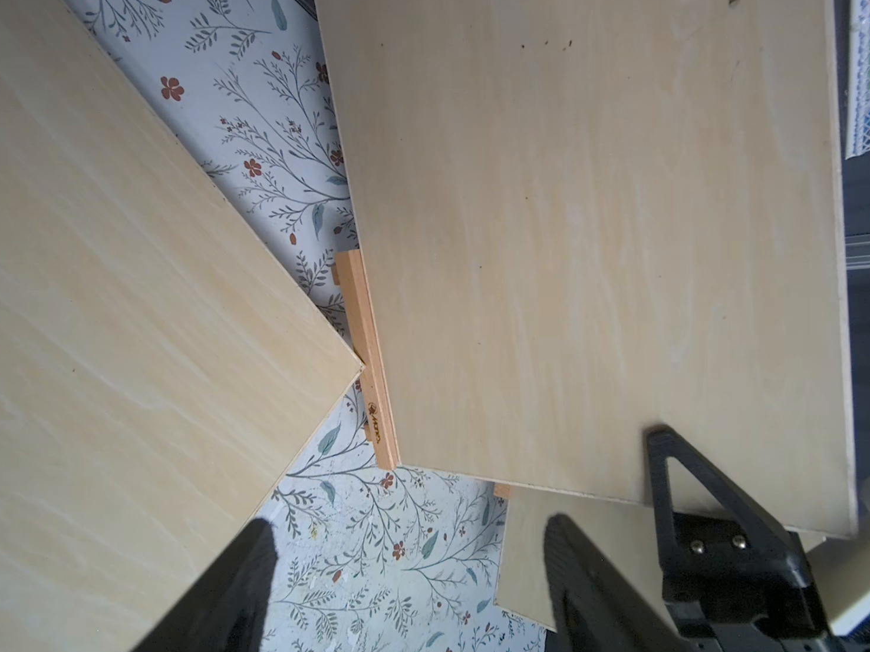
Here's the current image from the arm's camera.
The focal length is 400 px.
Query: In the end effector frame, what up/down move lines me up with the pale board near (589,128)?
[A] 73 mm up
[B] 73 mm down
Result: A
Query: I need the distance between the fingertips and the wooden strip near (349,261).
[A] 154 mm
[B] 254 mm
[C] 93 mm
[D] 57 mm
Result: B
Query: How far ahead, along the approach direction, is the pale board near (589,128) from the gripper fingers?
[A] 177 mm
[B] 85 mm
[C] 769 mm
[D] 369 mm
Result: A
Query: Quick one: lateral offset from the jaws to the pale board near (589,128)?
[A] 102 mm left
[B] 102 mm right
Result: B
